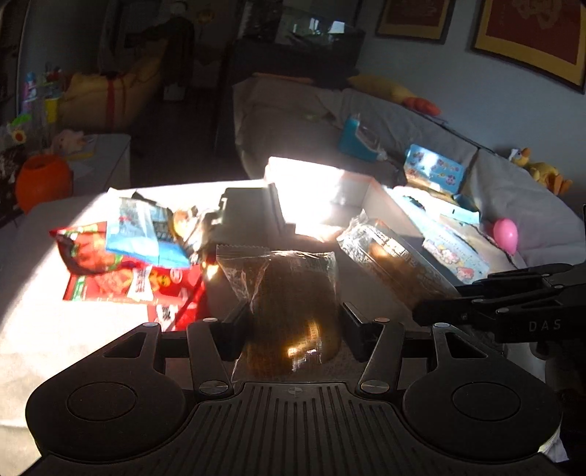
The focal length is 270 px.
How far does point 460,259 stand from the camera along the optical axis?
60.9 cm

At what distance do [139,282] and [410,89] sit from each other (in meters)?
1.794

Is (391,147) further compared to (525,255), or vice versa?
(391,147)

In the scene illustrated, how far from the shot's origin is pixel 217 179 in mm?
1635

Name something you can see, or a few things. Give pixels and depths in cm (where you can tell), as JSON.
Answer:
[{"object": "clear wrapper", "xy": [293, 304]}, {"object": "orange pumpkin bucket", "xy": [42, 179]}, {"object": "sofa", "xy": [513, 205], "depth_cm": 76.4}]

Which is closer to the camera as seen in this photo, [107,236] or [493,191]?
[107,236]

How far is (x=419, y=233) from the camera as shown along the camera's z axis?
348 millimetres

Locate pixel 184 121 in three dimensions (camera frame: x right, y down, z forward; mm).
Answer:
(-1149, -1275, 2513)

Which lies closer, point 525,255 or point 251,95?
point 525,255

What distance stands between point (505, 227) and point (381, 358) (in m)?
0.962

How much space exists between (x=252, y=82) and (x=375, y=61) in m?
0.933

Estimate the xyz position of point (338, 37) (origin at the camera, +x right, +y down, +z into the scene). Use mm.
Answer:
(357, -1651, 1733)

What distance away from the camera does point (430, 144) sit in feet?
3.653

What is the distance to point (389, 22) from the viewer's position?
1.428 meters

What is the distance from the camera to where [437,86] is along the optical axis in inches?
49.02

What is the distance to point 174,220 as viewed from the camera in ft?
1.061

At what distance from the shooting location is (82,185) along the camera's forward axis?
563 millimetres

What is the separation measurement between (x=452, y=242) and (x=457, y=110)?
3.204 ft
